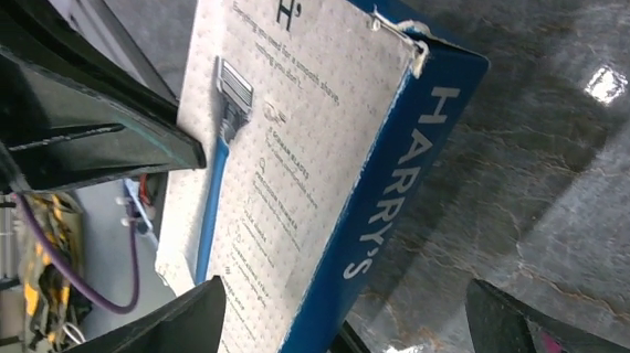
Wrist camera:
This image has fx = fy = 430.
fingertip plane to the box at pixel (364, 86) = 1 in
